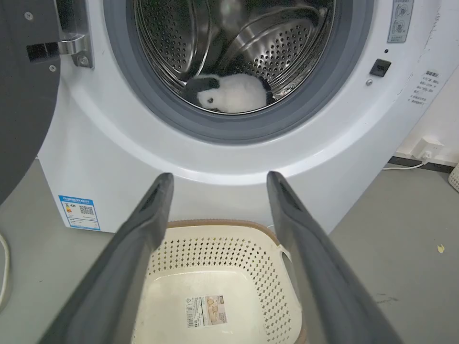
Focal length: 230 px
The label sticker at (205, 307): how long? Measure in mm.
79 millimeters
